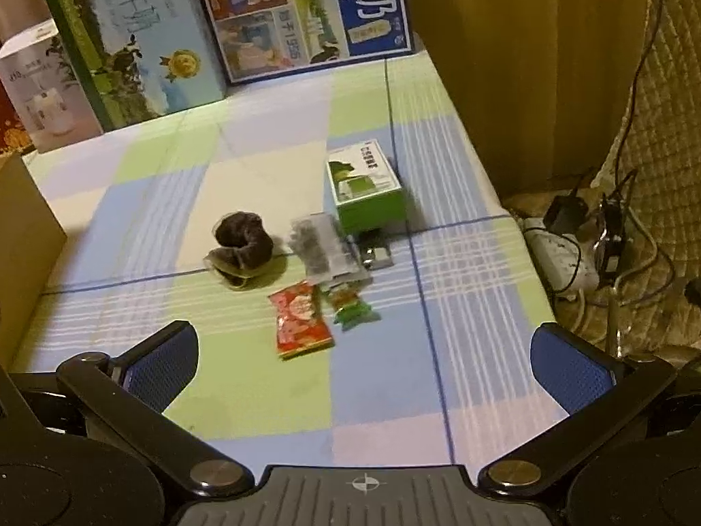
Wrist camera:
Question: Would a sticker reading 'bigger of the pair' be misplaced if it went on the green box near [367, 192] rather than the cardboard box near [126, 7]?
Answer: yes

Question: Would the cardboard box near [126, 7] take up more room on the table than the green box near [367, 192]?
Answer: yes

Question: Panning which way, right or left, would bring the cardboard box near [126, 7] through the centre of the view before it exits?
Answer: left

